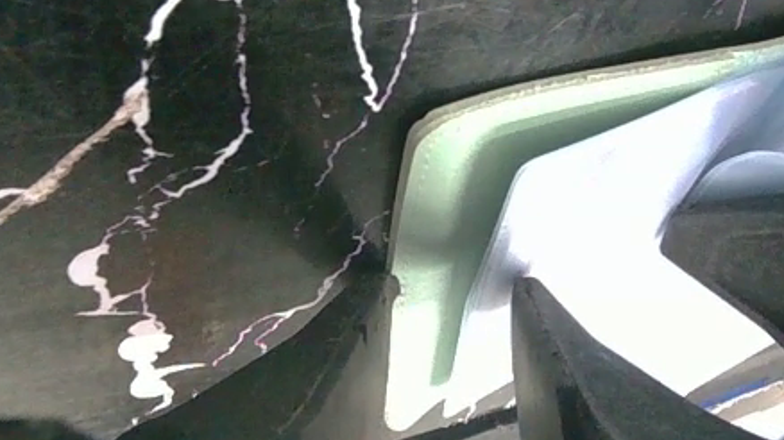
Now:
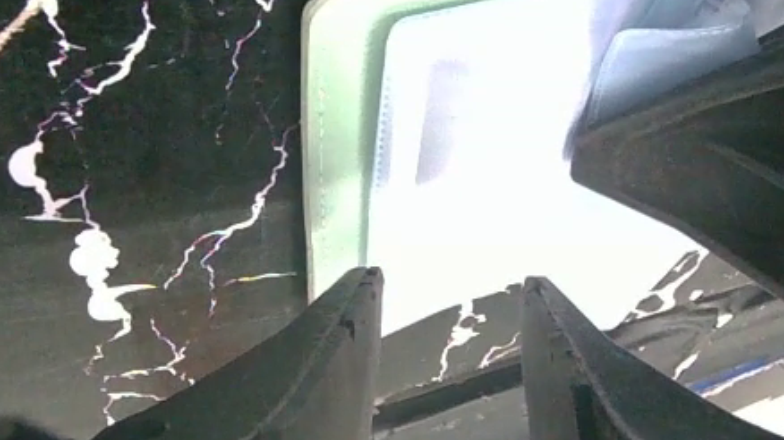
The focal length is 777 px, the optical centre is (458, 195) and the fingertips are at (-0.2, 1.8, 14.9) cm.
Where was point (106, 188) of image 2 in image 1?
[170, 283]
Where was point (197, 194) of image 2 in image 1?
[264, 282]
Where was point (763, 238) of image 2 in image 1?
out of view
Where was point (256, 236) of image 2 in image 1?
[317, 316]
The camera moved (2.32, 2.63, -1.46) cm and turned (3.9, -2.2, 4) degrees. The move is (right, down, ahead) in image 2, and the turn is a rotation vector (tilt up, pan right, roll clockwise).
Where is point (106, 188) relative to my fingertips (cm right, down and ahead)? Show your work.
Same point in image 1: (170, 283)
Lens distortion: small
With the camera's turn undone = (170, 283) rotated by (-3.9, 2.2, -4) degrees = (209, 354)
Shift in y = 354 - 188 = 166 px
Pixels from centre = 354 - 195 = 159 px
Depth = (focal length × move down - pixels from centre × move ahead) / shift = (777 × 2.63 - 159 × (-1.46)) / 166 = (2043.51 - (-232.14)) / 166 = 2275.65 / 166 = 13.7 cm
Right of the camera = (x - centre x) × depth / focal length = (106 - 458) × 13.7 / 777 = -6.2 cm
Down from the camera = (y - centre y) × depth / focal length = (188 - 195) × 13.7 / 777 = -0.1 cm
Offset = (right, down, depth) - fingertips = (-6.2, -0.1, 13.7) - (-0.2, 1.8, 14.9) = (-6.0, -1.9, -1.2) cm
Would closing now pinch that exact spot? no
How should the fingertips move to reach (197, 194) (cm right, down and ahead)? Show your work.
Same point in image 1: (264, 282)
Lens distortion: small
With the camera's turn undone = (264, 282) rotated by (-3.9, 2.2, -4) degrees = (302, 347)
Shift in y = 347 - 194 = 153 px
Pixels from centre = 347 - 195 = 152 px
Depth = (focal length × move down - pixels from centre × move ahead) / shift = (777 × 2.63 - 152 × (-1.46)) / 153 = (2043.51 - (-221.92)) / 153 = 2265.43 / 153 = 14.8 cm
Right of the camera = (x - centre x) × depth / focal length = (197 - 458) × 14.8 / 777 = -5.0 cm
Down from the camera = (y - centre y) × depth / focal length = (194 - 195) × 14.8 / 777 = 0.0 cm
Offset = (right, down, depth) - fingertips = (-5.0, 0.0, 14.8) - (-0.2, 1.8, 14.9) = (-4.8, -1.8, -0.1) cm
Would closing now pinch that exact spot? maybe
